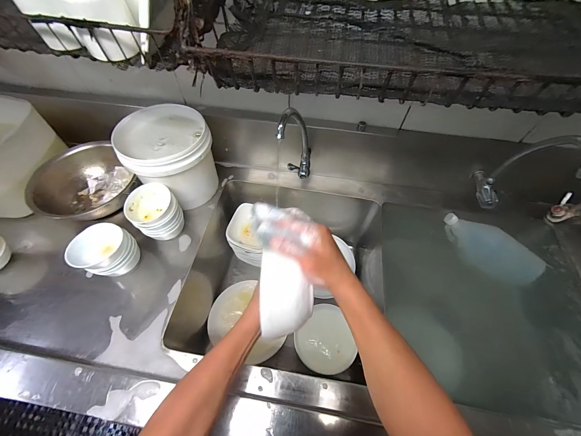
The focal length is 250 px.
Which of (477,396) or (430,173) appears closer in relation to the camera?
(477,396)

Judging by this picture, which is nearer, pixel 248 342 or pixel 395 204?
pixel 248 342

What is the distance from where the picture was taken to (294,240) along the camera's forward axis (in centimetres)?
33.3

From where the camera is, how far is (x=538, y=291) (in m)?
0.640

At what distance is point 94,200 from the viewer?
72.1 centimetres

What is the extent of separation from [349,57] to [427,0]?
200 millimetres

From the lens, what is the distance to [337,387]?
2.273ft

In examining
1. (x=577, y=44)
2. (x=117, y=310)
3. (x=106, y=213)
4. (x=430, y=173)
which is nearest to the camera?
(x=577, y=44)

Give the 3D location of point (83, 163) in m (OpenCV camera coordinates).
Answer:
(-0.603, -0.158, 0.721)

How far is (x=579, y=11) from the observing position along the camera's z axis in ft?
1.247

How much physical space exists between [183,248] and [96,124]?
1.955ft

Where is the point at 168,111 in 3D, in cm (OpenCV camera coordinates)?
(-32.9, -28.8, 66.9)

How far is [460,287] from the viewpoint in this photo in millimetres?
711

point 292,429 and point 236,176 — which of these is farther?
point 236,176

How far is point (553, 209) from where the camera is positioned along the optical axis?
67.8 cm

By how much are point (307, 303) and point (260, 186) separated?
553mm

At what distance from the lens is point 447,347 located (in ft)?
2.080

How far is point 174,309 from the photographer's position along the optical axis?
1.876 feet

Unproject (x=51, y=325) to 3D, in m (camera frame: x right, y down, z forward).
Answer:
(-0.520, 0.235, 0.541)

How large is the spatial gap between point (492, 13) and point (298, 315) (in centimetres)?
53.8

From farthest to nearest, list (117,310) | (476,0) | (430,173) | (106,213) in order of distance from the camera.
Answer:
(430,173) > (106,213) > (117,310) > (476,0)

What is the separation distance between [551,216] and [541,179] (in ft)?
0.401

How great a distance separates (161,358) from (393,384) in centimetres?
45.3
